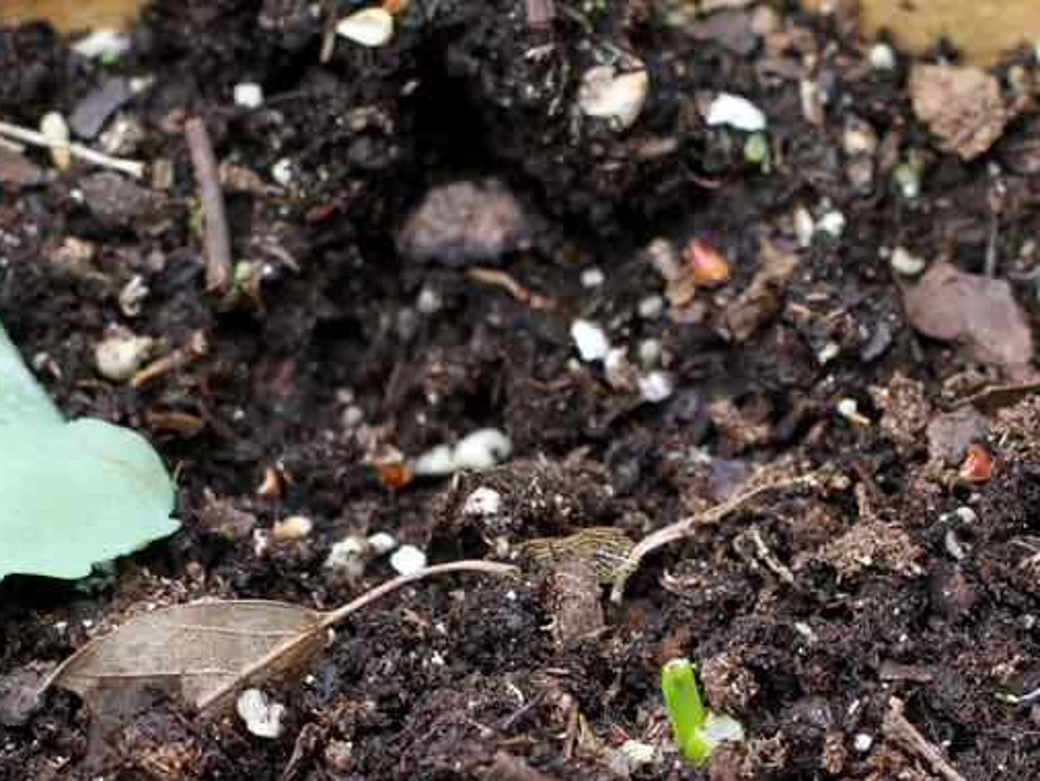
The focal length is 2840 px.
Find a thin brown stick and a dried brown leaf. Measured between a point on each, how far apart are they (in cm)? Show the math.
Thin brown stick: pixel (29, 140), depth ~ 35.9 cm
Dried brown leaf: pixel (194, 652), depth ~ 31.6 cm
Gap in the image plane ~ 7.1 cm
Depth gap = 35.9 - 31.6 = 4.3 cm
Straight-line distance = sqrt(gap in the image plane**2 + depth gap**2) = sqrt(7.1**2 + 4.3**2) = 8.3 cm
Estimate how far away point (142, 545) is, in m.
0.33
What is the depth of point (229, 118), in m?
0.36
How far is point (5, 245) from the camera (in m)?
0.35
